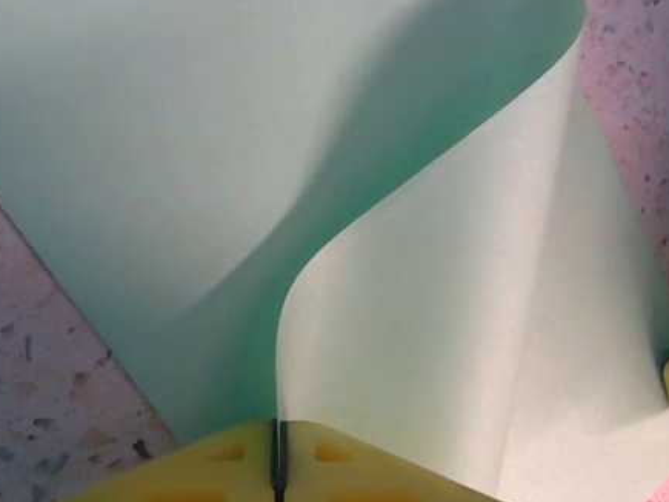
Question: Quick one: depth of the sheet at 165,65, in centimeters?
Answer: 8.6 cm

Question: From where this photo was taken, how far away is pixel 120,77, in centimeters?
Answer: 8.4 cm

Question: How far does the sheet at 165,65 sit from pixel 379,307, in centimeters?
Answer: 5.3 cm

Question: Which is the far one, pixel 563,470 or pixel 162,150?
Answer: pixel 563,470

